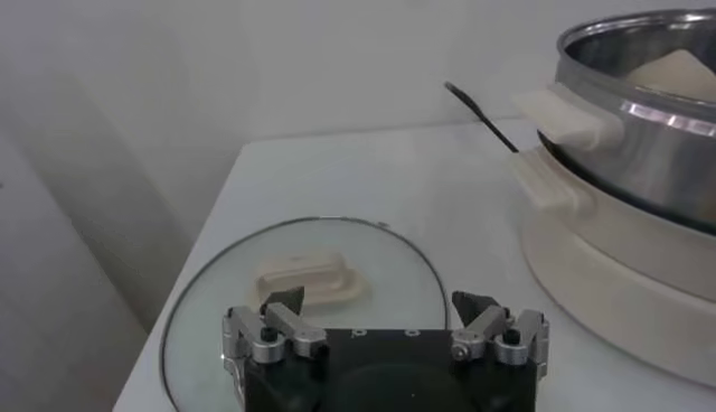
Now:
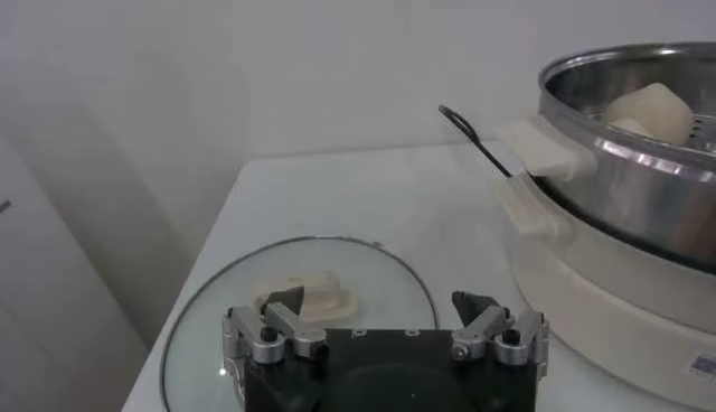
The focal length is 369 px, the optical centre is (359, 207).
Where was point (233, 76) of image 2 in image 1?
[231, 53]
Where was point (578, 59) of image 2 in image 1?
[598, 26]
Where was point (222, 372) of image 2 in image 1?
[224, 354]
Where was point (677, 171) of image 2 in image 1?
[712, 133]
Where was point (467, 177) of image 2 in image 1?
[473, 157]
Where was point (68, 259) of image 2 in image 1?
[64, 243]
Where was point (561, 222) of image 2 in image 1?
[581, 194]
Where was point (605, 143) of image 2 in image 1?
[632, 107]
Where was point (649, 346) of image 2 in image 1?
[672, 323]
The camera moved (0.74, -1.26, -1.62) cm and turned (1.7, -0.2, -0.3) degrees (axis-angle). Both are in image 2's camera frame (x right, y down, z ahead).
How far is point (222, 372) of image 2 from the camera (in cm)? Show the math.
Same point in image 1: (224, 354)
Lens distortion: small
Corrected for the turn = (224, 354) rotated by (-1.7, 0.2, 0.3) degrees = (223, 366)
Parallax in y = 366 - 372 = -6 px, too small to triangulate
Estimated depth ≈ 35.1 cm
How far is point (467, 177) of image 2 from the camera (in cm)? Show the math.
Same point in image 1: (473, 157)
Lens distortion: small
Corrected for the turn = (473, 157) rotated by (-1.7, 0.2, 0.3) degrees = (474, 169)
Parallax in y = 169 - 177 = -8 px, too small to triangulate
Estimated depth ≈ 61.4 cm
